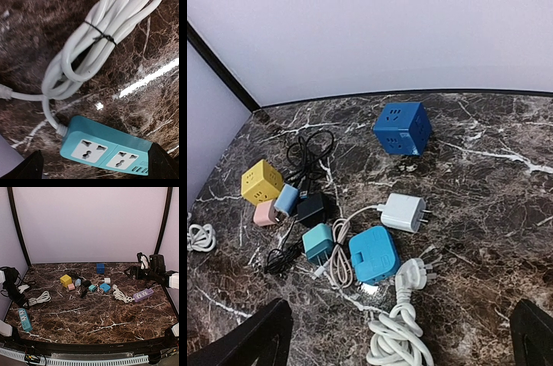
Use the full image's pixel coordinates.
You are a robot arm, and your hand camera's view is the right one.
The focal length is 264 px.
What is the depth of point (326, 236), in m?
0.337
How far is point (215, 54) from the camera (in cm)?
61.9
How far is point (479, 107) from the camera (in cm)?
40.2
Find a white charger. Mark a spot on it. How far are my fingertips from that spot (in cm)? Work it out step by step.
Where the fingertips would meet: pixel (402, 318), depth ~ 9.4 cm
White charger: pixel (403, 212), depth ~ 31.5 cm
Ahead = object depth - fingertip depth = 31.5 - 9.4 = 22.1 cm
Right of the fingertips ~ 0.2 cm
Down from the fingertips ~ -1.9 cm
Distance = sqrt(ahead**2 + right**2 + down**2) = sqrt(22.1**2 + 0.2**2 + (-1.9)**2) = 22.2 cm
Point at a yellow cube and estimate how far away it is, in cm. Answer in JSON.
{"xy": [261, 181], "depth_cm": 41.5}
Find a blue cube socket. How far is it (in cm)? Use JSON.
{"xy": [403, 129], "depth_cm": 34.8}
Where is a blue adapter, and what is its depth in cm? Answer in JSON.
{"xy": [373, 255], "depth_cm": 30.7}
